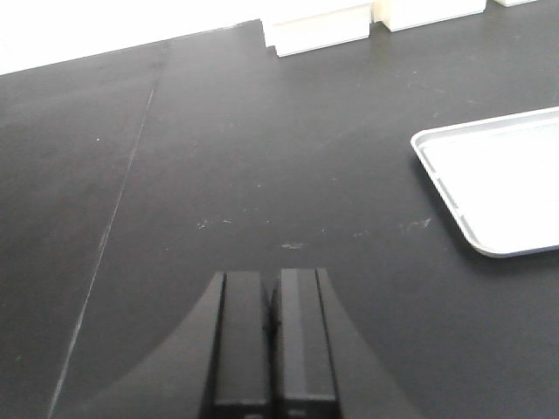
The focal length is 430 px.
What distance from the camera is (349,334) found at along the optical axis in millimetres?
86

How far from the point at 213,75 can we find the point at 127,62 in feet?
0.646

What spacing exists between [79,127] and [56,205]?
0.555 feet

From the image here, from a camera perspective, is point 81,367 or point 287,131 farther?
point 287,131

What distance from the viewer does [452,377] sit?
216 mm

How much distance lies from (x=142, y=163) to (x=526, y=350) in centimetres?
36.2

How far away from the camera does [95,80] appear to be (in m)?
0.671

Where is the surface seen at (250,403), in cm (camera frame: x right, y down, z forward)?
(-0.3, 3.6, 7.2)

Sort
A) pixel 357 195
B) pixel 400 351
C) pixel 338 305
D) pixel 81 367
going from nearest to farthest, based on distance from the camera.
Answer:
pixel 338 305 → pixel 400 351 → pixel 81 367 → pixel 357 195

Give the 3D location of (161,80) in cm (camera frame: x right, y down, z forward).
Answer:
(-15.8, -15.9, 62.2)

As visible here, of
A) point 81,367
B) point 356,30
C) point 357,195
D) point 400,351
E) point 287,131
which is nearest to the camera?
point 400,351

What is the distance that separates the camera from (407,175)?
346mm

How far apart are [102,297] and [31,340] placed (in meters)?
0.050

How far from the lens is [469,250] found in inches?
10.85

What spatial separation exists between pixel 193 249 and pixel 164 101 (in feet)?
0.962

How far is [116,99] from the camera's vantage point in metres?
0.599

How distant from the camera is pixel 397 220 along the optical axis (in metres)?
0.309

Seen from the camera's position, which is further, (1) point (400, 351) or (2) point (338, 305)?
(1) point (400, 351)

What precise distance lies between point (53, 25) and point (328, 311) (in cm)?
82.1

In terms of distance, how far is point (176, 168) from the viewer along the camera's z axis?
0.423 metres

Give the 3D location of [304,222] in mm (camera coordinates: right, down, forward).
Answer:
(26, 24, 326)

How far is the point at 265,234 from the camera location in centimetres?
32.4

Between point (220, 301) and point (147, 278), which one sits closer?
point (220, 301)
